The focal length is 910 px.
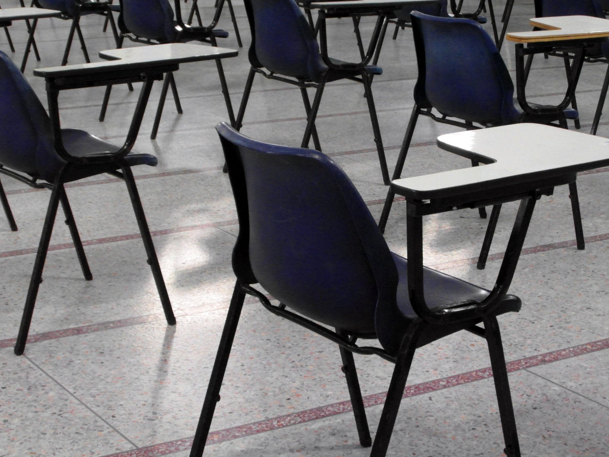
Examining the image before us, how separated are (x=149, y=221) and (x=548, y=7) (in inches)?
97.6

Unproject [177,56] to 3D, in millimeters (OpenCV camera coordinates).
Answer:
(-354, -480, 2521)

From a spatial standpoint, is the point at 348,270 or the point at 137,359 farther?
the point at 137,359

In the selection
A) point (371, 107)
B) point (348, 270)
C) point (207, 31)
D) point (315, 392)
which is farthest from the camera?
point (207, 31)

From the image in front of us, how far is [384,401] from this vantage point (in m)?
2.11

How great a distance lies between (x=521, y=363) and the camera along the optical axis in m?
2.30

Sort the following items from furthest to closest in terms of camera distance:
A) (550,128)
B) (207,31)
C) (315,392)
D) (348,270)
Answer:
(207,31), (315,392), (550,128), (348,270)

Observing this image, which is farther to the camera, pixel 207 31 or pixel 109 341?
pixel 207 31

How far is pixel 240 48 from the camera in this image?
6.97m

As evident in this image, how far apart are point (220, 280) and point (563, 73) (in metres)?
4.19

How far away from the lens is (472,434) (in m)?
1.98

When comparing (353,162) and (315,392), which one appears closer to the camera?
(315,392)

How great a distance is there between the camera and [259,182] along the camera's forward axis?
1529 mm

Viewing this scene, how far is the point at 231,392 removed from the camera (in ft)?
7.10

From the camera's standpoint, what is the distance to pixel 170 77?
180 inches

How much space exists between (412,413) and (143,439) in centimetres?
61

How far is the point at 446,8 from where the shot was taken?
5.60 metres

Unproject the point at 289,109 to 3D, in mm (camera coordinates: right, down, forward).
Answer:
(-86, -691, 5260)

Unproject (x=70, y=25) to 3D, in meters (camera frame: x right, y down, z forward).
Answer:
(-2.19, -1.90, 8.43)

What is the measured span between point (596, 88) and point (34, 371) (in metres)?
4.53

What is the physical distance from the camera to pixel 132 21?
15.8ft

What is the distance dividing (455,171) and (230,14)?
7812 mm

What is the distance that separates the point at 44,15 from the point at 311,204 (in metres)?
2.56
